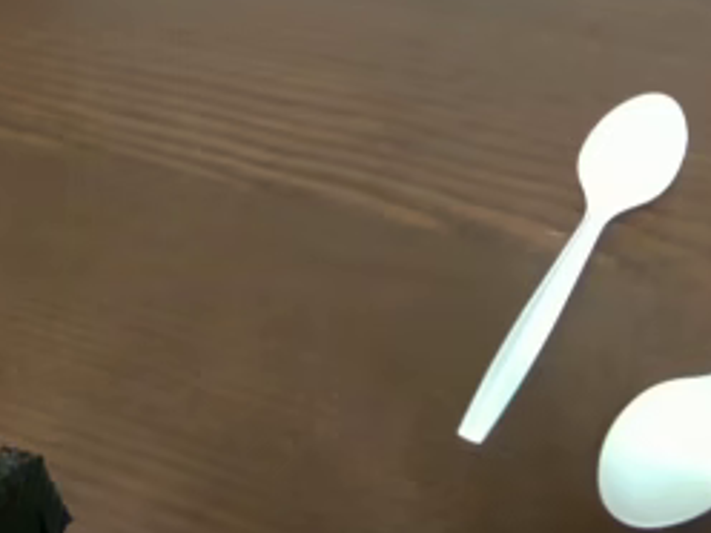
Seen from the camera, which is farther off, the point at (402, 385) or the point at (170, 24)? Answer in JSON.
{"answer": "point at (170, 24)"}
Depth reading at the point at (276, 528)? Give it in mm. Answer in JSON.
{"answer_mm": 261}
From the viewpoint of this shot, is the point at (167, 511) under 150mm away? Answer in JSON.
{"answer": false}
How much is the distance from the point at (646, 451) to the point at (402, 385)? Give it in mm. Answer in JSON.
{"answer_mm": 76}
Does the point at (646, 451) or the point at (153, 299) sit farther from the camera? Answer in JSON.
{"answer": "point at (153, 299)"}
